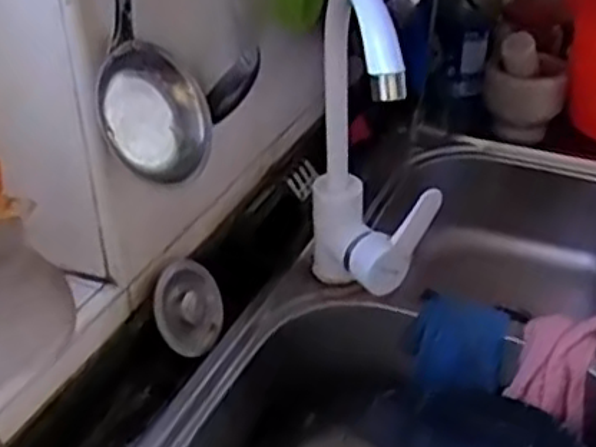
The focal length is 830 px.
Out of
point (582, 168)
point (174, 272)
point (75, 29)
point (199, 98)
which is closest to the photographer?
point (75, 29)

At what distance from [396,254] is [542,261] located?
365mm

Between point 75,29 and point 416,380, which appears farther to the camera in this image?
point 416,380

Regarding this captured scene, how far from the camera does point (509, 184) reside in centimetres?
101.1

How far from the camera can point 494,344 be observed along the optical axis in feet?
2.476

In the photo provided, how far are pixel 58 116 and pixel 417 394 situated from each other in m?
0.409

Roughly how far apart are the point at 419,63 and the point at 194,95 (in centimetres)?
46.2

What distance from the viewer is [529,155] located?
3.237ft

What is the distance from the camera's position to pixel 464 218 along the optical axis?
1.044m

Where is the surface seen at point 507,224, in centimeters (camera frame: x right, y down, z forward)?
(26.6, 0.1, 102.8)

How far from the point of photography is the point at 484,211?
1.034 m

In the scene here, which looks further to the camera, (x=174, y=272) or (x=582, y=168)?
(x=582, y=168)

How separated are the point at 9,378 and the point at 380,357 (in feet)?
1.151

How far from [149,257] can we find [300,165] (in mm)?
251

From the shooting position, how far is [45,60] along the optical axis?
603 mm

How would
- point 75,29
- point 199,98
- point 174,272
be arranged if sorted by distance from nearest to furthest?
point 75,29, point 199,98, point 174,272

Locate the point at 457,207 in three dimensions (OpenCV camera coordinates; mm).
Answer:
(204, -21, 1042)

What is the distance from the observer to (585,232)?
0.997 meters

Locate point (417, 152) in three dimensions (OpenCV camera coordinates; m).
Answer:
(0.150, -0.089, 1.028)

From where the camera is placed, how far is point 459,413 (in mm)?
765

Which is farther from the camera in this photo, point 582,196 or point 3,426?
point 582,196

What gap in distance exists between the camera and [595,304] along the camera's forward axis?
1023 millimetres

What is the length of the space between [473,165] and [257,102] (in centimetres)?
30.1
